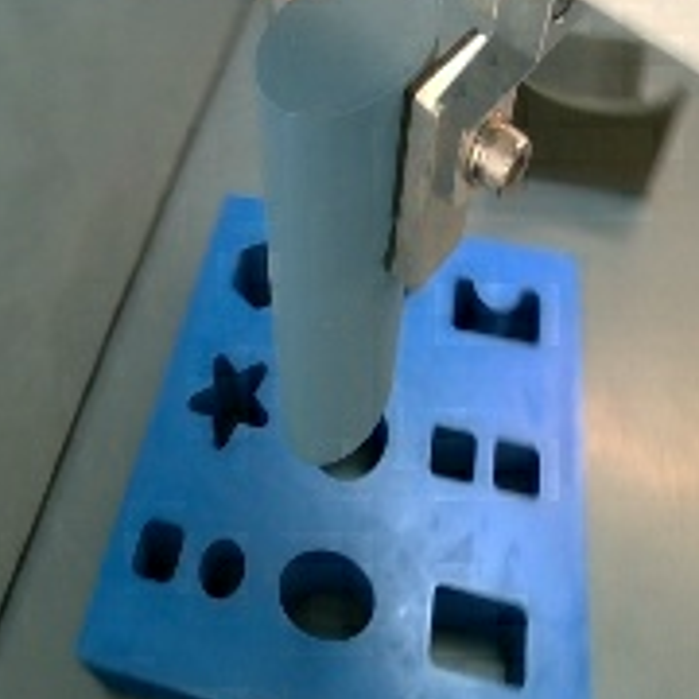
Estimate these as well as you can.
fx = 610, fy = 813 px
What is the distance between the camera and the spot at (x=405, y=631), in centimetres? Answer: I'd estimate 28.6 centimetres.
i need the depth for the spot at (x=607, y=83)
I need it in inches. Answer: Its depth is about 19.9 inches.
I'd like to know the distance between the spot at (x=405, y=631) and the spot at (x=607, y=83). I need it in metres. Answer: approx 0.394 metres
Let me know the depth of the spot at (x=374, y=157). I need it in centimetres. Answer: The spot at (x=374, y=157) sits about 11.7 centimetres away.
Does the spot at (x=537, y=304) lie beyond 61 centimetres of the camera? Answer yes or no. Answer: No
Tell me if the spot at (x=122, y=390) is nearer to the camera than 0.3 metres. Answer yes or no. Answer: No
